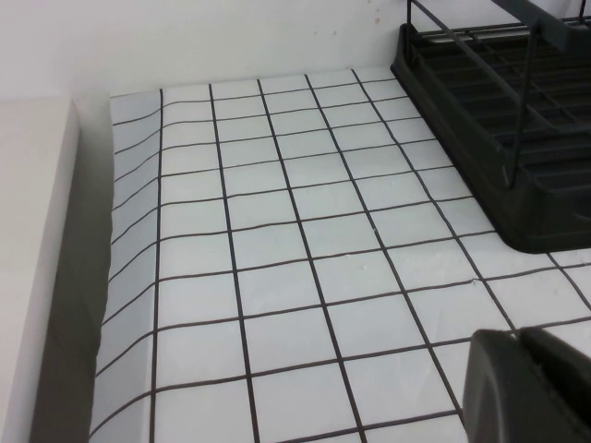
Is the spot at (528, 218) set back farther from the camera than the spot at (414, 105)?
no
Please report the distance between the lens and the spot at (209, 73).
58.0 cm or so.
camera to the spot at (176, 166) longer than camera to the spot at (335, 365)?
yes
